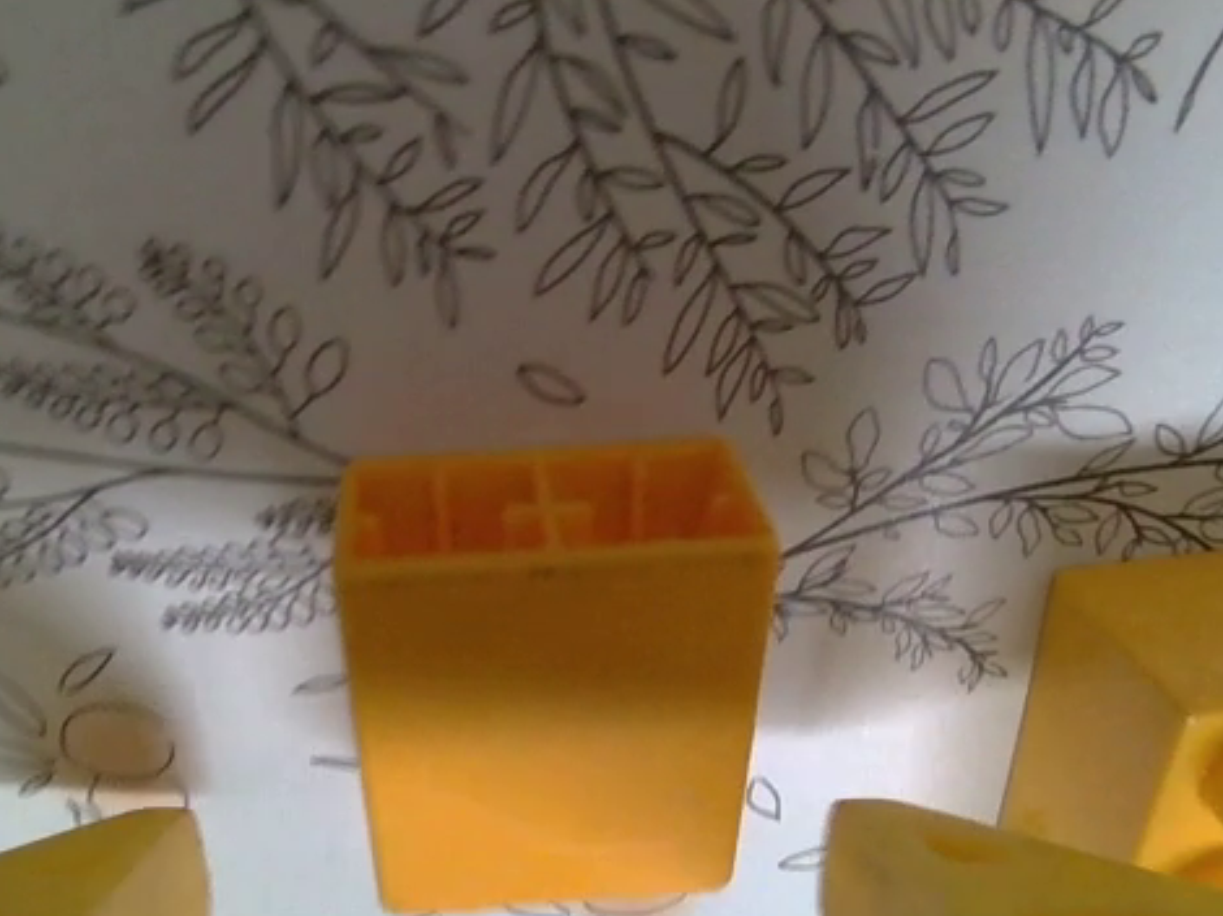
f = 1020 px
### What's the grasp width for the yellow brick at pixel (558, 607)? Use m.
~0.03 m

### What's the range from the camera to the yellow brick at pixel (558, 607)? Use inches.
~3 in

